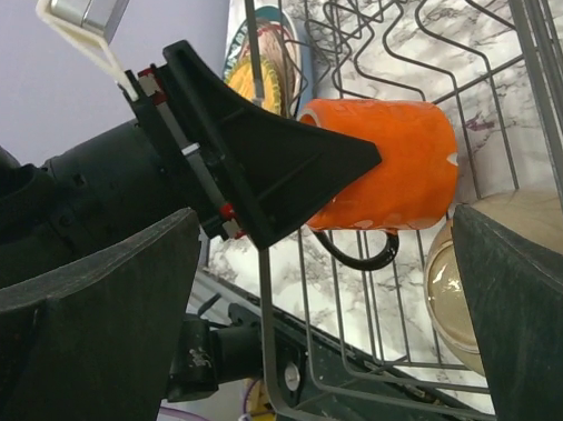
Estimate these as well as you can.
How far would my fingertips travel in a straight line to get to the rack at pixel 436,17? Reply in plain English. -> It measures 11.1 inches.
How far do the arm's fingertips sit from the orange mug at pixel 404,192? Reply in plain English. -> Around 4.6 inches to the orange mug at pixel 404,192.
